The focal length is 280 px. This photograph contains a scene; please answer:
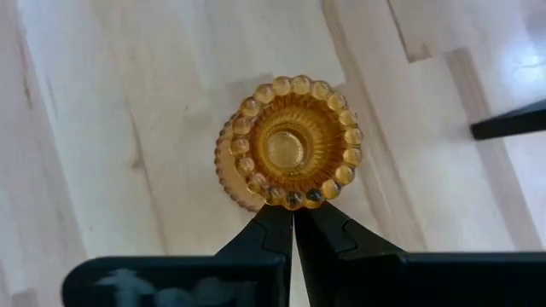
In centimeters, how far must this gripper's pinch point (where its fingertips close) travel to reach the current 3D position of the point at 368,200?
7.8

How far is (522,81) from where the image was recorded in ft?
0.598

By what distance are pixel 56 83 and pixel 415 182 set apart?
225mm

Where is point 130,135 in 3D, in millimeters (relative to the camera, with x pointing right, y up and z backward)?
(-83, 10, -162)

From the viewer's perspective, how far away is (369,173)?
0.560ft

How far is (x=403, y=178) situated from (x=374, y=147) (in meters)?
0.026

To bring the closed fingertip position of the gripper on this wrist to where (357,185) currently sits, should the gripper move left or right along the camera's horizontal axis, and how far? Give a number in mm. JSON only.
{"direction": "right", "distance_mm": 42}

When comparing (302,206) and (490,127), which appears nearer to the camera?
(302,206)

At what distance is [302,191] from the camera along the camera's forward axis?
0.084m

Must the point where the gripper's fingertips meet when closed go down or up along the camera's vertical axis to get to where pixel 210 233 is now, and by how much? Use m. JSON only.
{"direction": "down", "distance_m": 0.028}

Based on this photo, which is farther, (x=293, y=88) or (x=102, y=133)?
(x=102, y=133)

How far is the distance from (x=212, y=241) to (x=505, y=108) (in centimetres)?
20.6

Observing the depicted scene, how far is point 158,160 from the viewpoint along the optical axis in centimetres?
16.2

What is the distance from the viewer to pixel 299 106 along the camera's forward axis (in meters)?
0.088

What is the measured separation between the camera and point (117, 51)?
16.5 centimetres

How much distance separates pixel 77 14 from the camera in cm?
16.5

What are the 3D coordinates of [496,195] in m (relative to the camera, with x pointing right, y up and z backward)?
(0.143, -0.027, -0.174)

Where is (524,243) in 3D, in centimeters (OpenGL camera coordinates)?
(15.9, -5.7, -17.3)

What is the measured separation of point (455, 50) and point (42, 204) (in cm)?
27.1

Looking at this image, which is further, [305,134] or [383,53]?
[383,53]

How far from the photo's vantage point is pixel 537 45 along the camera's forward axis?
0.607 feet

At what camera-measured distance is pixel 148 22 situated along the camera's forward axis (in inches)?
6.61

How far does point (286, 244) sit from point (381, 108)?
5.46 inches

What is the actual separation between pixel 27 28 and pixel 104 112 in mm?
69

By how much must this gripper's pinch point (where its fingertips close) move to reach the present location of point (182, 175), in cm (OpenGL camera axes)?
(-6.3, 0.5, -5.3)
